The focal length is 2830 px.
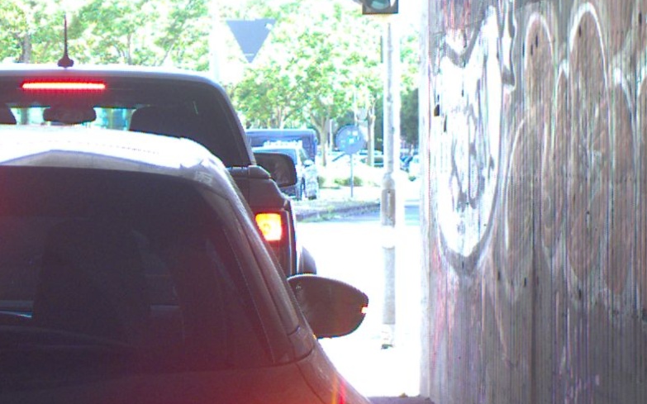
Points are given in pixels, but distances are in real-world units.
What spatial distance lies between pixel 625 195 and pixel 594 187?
729mm

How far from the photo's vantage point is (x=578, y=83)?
1146cm

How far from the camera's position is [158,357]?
4490mm

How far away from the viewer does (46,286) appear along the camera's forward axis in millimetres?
4683

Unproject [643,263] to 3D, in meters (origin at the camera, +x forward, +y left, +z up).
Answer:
(10.10, -1.13, -0.22)

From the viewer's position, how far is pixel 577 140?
11493mm

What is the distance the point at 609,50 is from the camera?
10.8 metres

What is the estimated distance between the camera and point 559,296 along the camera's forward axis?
12.0 metres

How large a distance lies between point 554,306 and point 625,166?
1.75m

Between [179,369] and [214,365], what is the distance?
0.21 feet

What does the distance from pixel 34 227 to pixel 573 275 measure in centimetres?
706

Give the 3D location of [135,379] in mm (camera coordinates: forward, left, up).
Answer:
(4452, 295, -277)

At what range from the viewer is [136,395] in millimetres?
4329

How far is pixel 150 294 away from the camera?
469cm

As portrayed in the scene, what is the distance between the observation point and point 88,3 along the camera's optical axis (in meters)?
77.7

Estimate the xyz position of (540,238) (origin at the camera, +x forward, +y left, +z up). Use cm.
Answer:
(1239, -94, -16)

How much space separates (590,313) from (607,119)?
82 centimetres
